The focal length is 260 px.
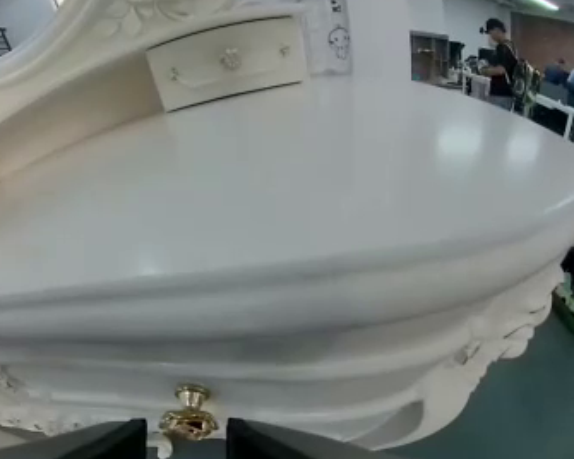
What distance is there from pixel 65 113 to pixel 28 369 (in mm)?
406

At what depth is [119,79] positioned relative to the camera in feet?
1.006

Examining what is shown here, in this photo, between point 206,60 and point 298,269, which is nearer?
point 298,269

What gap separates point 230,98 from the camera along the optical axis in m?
0.296

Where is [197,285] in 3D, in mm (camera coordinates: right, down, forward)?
(-20, 12, 56)

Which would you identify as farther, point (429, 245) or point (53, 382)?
point (53, 382)

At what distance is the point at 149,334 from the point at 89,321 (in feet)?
0.061

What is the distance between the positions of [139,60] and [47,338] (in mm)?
326

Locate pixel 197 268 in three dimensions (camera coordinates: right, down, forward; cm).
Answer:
(-2.0, 0.9, 5.8)

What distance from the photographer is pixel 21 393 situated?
100mm

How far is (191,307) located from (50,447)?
0.058m

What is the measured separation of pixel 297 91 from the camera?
0.911 feet

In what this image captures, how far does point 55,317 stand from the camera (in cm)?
5.2

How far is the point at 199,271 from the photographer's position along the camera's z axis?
0.057 meters

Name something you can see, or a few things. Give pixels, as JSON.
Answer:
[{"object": "bottle", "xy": [326, 12]}]

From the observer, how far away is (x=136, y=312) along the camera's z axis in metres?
0.054

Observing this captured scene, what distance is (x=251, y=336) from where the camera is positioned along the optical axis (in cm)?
6.1

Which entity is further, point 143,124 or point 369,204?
point 143,124
